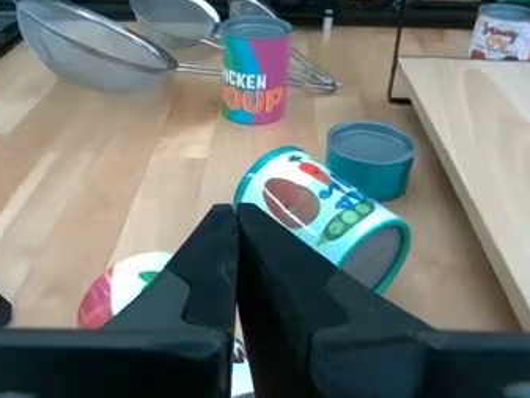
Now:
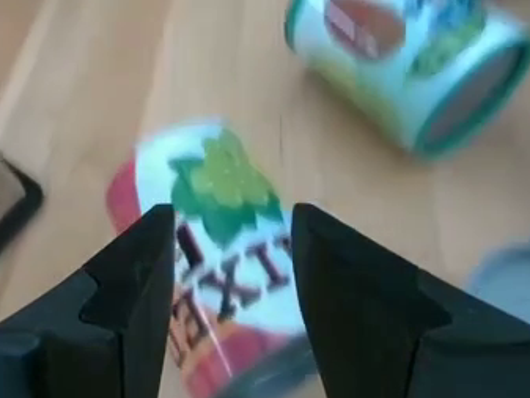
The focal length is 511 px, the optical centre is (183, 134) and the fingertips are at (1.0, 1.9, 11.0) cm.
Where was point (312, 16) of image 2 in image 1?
[254, 191]
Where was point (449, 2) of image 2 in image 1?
[350, 191]
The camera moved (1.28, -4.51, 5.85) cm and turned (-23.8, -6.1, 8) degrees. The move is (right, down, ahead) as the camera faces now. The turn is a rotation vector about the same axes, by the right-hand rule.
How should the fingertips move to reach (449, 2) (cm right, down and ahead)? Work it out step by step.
Match in image 1: (350, 191)
Lens distortion: small
Without the rotation = (350, 191) rotated by (23.8, 6.1, -8) degrees = (415, -59)
Parallax in y = -59 - 2 = -61 px
Pixels from centre = -59 - 134 = -193 px
Depth = (focal length * move down - pixels from centre * move ahead) / parallax = (511 * (-4.51) - (-193) * 5.85) / (-61) = (-2304.61 - (-1129.05)) / (-61) = -1175.56 / (-61) = 19.3 cm
Right of the camera = (x - centre x) * depth / focal length = (449 - 183) * 19.3 / 511 = 10.0 cm
Down from the camera = (y - centre y) * depth / focal length = (2 - 134) * 19.3 / 511 = -5.0 cm
From the fingertips = (right, down, depth) - fingertips = (10.0, -5.0, 19.3) - (1.0, 1.9, 11.0) = (9.0, -6.9, 8.3) cm
Between the fingers? no
